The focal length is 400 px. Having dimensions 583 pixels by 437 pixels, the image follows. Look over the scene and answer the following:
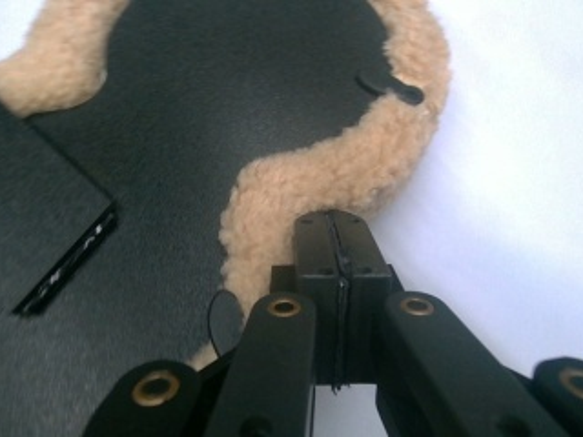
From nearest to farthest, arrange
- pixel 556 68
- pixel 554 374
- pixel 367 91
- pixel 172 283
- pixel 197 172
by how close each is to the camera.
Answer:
pixel 554 374 < pixel 172 283 < pixel 197 172 < pixel 367 91 < pixel 556 68

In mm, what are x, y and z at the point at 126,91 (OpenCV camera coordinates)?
(-57, -44, 135)

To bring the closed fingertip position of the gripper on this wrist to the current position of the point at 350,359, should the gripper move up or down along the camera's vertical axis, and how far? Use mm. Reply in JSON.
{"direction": "down", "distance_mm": 21}

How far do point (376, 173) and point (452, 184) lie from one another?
4.0 cm

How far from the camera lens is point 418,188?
0.444ft

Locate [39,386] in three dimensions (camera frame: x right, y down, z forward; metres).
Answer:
(-0.057, 0.038, 0.089)

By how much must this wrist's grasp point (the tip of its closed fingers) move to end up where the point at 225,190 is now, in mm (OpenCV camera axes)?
(-28, -15, 5)

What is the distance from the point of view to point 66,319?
0.095 metres

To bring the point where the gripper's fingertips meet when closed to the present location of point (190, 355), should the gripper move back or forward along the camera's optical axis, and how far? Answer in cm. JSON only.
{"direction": "back", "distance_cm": 1.9}

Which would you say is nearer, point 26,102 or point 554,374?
point 554,374

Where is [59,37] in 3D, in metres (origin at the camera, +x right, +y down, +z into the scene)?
(-0.084, -0.066, 0.142)

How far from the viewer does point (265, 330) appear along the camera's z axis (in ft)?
0.209

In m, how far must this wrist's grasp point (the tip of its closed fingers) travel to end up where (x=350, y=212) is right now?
0.012

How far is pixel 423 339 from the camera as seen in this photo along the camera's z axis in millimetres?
61

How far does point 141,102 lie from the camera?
133 millimetres

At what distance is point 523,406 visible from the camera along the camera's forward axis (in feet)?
0.157

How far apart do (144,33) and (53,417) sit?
5.19 inches

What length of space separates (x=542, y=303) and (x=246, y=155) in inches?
4.11

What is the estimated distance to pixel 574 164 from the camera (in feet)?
0.479

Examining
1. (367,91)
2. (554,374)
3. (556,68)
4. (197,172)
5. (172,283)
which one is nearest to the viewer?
(554,374)

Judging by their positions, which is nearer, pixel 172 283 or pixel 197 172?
pixel 172 283

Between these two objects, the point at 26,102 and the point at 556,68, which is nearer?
the point at 26,102

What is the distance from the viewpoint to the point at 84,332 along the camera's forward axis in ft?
0.308

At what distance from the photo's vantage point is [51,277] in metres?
0.097

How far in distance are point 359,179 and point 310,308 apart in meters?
0.055

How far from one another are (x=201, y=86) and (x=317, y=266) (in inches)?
3.52

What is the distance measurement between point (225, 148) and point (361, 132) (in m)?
0.044
